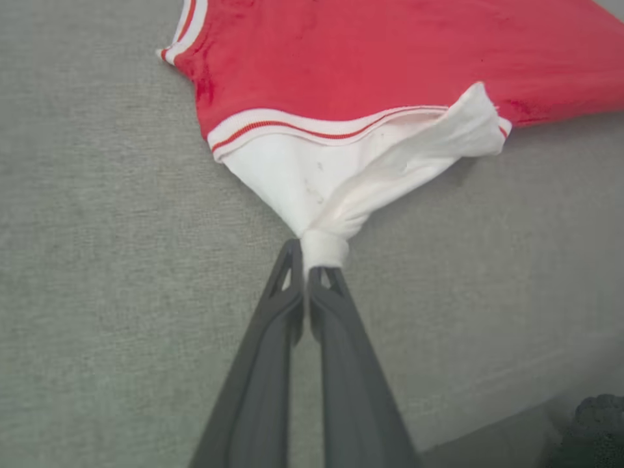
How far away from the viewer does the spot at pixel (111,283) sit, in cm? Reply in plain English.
The distance between the lens and the spot at pixel (111,283) is 14.4 cm.

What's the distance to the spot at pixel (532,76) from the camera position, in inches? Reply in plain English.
The z-distance from the camera to the spot at pixel (532,76) is 9.0 in.

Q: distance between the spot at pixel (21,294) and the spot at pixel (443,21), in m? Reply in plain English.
A string stretched from the spot at pixel (21,294) to the spot at pixel (443,21) would measure 0.333 m.

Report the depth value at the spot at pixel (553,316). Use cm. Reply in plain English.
From the viewpoint of this photo, the spot at pixel (553,316) is 17.3 cm away.

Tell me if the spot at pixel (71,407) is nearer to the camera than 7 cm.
No

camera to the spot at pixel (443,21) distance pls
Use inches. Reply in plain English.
Seen from the camera, the spot at pixel (443,21) lies at a depth of 9.9 in.

